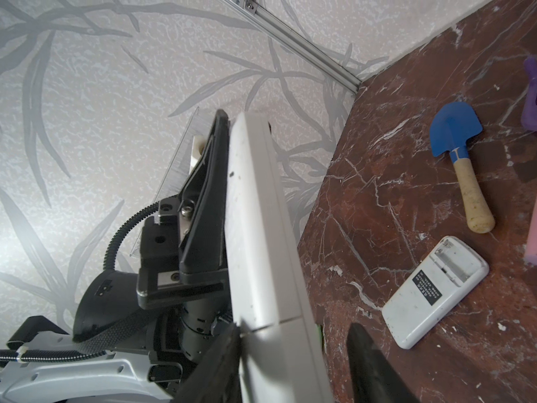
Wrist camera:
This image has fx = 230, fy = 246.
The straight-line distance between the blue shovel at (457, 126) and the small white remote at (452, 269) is 0.189 metres.
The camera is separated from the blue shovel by 0.316 metres.
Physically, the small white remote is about 0.132 metres in length.
